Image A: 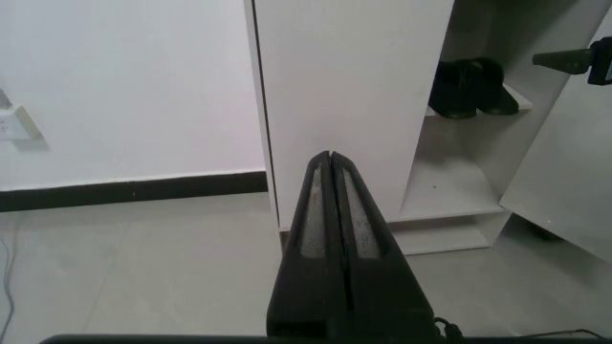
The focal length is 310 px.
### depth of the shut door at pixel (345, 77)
approximately 424 millimetres

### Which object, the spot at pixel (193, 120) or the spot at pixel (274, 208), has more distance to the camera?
the spot at pixel (193, 120)

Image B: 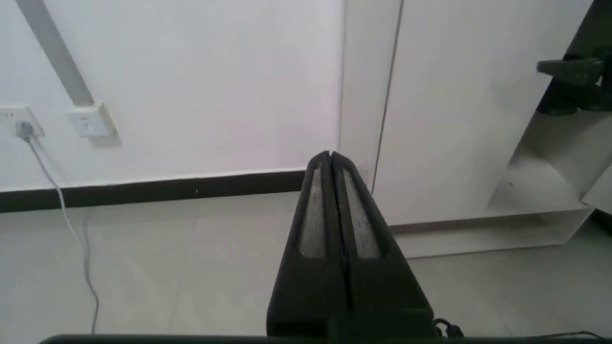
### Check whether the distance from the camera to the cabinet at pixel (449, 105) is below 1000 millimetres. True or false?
true

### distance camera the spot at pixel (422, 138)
approximately 498 millimetres

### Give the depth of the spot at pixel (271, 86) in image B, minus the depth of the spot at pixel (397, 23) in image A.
303 millimetres

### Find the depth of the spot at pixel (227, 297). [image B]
approximately 666 millimetres

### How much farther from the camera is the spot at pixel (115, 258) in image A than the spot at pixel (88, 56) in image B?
120 millimetres

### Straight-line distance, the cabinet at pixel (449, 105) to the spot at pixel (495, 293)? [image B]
approximately 489 millimetres

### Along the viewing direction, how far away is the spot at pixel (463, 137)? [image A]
approximately 773 millimetres

